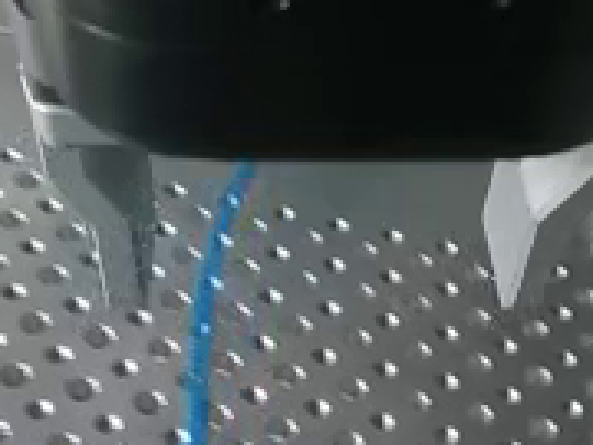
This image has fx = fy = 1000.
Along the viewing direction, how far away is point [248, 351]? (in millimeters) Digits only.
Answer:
311
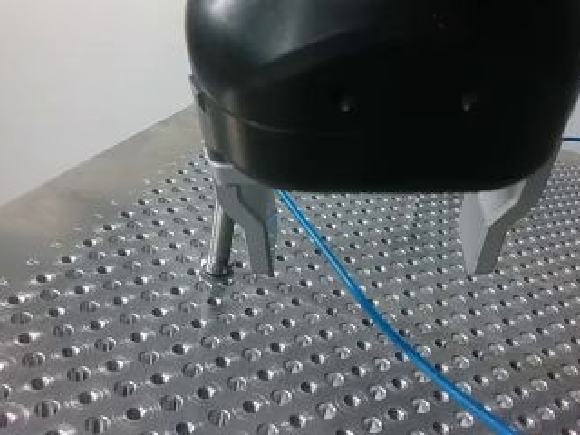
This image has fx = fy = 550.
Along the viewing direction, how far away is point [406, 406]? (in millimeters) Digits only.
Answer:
241
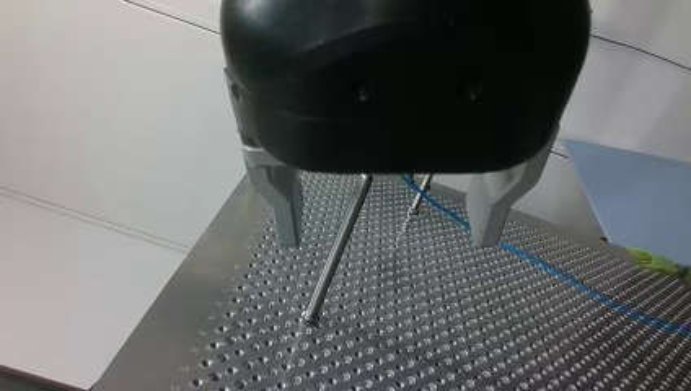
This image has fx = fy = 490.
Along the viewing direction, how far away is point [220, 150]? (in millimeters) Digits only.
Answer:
1395
